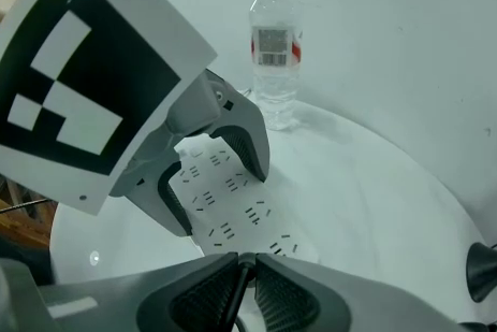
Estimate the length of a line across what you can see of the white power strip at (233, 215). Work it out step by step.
True span ~ 9.4 cm
Edges: (201, 248), (264, 185)
Apparent span = sqrt((264 - 201)**2 + (248 - 185)**2) = 89 px
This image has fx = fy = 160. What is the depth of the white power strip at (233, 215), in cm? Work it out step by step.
Distance = focal length * true span / apparent span = 160 * 9.4 / 89 = 16.9 cm
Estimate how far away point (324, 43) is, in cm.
21.8
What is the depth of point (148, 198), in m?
0.13
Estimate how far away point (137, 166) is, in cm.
11.0
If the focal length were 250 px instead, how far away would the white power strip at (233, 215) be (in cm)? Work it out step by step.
Distance = focal length * true span / apparent span = 250 * 9.4 / 89 = 26.4 cm
